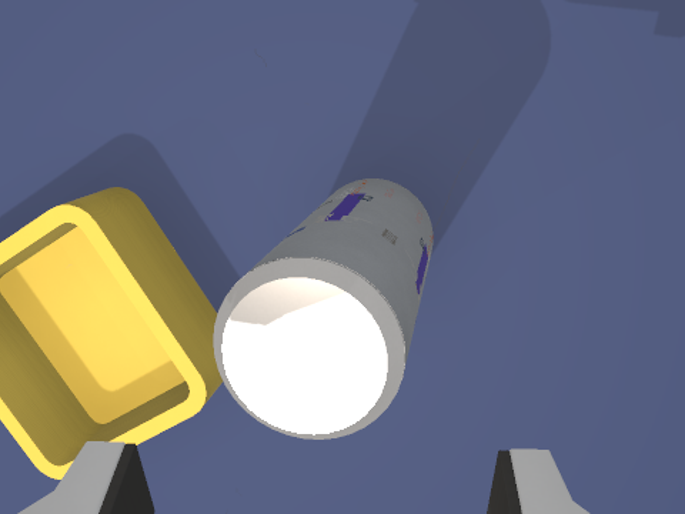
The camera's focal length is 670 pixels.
Input: Which is further into the scene, the tray at [82, 329] or the spot at pixel [458, 57]?
Output: tray at [82, 329]
Input: How far does the camera sit from the can at [328, 314], in mm?
Output: 173
Input: distance the can at [328, 314] and the tray at [82, 329]
[mm]
Output: 214
Input: Determine whether the spot at pixel [351, 234] is positioned farther from the camera than the spot at pixel [133, 169]. (Y/N)
Output: N.
Input: Can you tell how far the spot at pixel [672, 349] is from the camera, in mm?
Output: 293
